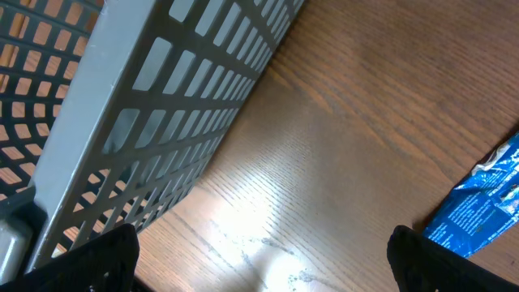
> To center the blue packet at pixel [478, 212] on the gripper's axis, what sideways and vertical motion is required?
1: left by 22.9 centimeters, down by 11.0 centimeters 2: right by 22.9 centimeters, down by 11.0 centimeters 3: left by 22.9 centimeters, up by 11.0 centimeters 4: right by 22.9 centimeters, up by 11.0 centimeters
2: right by 22.9 centimeters, down by 11.0 centimeters
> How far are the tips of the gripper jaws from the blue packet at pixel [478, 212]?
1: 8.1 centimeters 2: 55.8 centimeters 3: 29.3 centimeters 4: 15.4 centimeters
3: 29.3 centimeters
